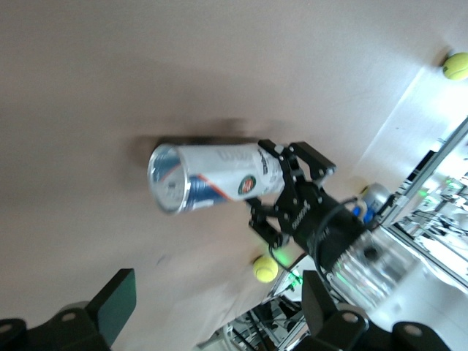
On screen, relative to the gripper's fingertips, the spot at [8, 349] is lower.
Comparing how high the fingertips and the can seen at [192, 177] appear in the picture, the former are lower.
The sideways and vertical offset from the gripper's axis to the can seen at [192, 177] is 3.3cm to the left and 5.3cm up.
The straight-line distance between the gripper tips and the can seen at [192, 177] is 13.5cm.
